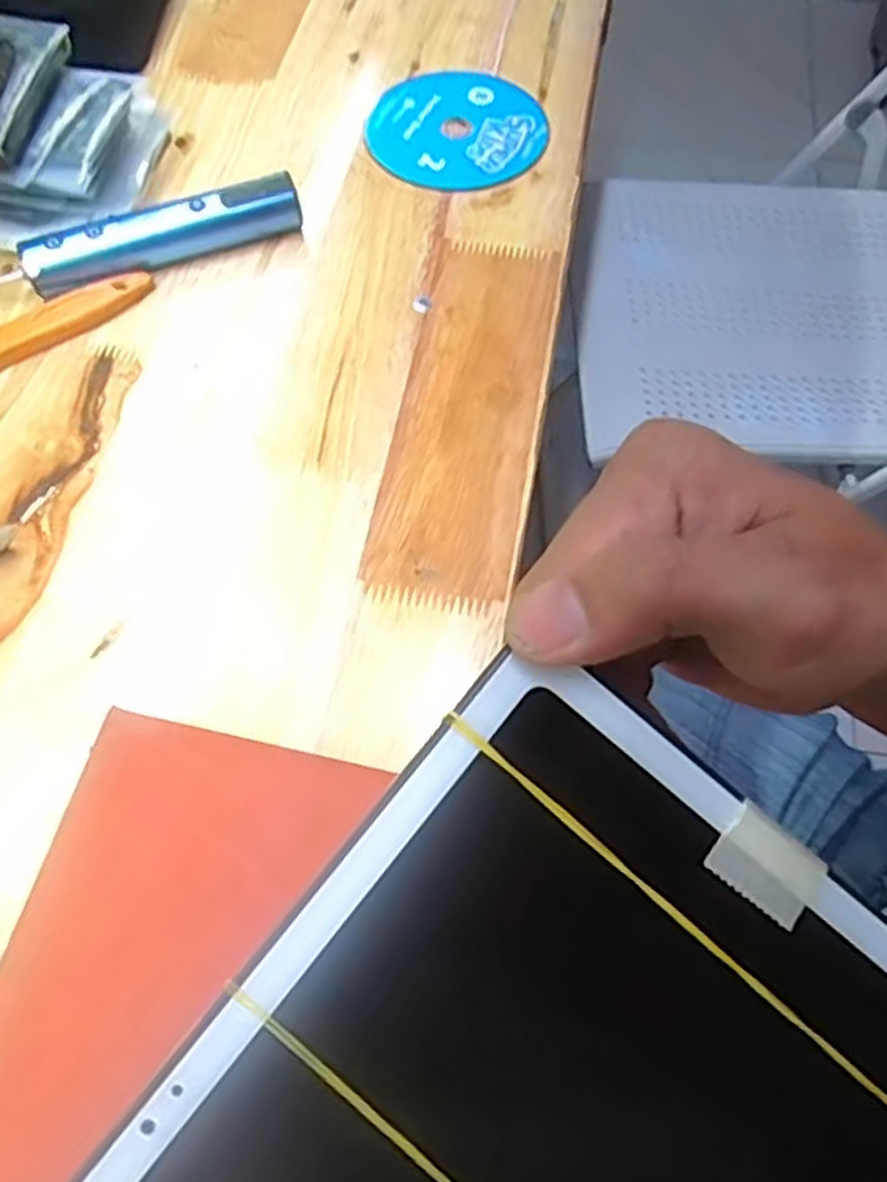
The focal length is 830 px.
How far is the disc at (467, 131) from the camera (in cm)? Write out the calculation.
Endpoints: (363, 131), (549, 131)
Actual size ≈ 12.0 cm
Size in pixels = 549 - 363 = 186 px
Distance from the camera = focal length × actual size / size in pixels = 830 × 12.0 / 186 = 53.5 cm
